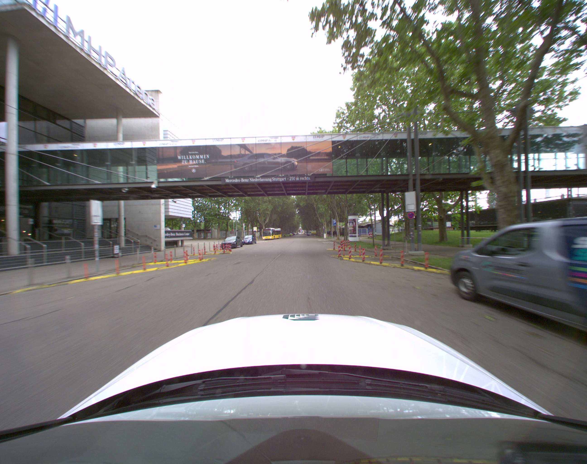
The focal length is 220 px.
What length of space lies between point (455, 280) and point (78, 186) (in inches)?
818

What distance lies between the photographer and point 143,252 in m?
21.7

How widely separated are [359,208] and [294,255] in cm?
5101

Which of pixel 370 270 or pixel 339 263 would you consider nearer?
pixel 370 270

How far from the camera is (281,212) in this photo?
7734 centimetres

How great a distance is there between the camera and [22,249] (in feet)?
44.4

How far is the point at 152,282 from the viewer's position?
7.73 meters

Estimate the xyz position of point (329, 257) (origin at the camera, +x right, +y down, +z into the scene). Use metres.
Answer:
(1.91, 1.61, 13.36)

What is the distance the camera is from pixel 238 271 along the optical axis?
355 inches

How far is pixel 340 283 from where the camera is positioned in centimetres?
667

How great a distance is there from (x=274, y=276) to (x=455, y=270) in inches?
209

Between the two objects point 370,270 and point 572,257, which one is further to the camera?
point 370,270

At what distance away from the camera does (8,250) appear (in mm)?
13160

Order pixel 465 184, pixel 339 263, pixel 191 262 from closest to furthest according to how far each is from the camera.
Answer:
pixel 339 263
pixel 191 262
pixel 465 184

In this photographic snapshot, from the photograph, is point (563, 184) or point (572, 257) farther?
point (563, 184)

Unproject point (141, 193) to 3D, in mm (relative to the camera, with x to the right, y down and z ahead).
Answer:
(-12120, -2876, 17009)

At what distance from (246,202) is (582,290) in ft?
240

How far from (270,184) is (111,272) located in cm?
1026

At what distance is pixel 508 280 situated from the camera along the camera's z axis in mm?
3994

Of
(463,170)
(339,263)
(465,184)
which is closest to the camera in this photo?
(339,263)

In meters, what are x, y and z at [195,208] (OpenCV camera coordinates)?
(-28.68, -6.19, 61.64)

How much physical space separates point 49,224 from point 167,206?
39.5ft

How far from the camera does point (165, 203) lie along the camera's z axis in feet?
88.5
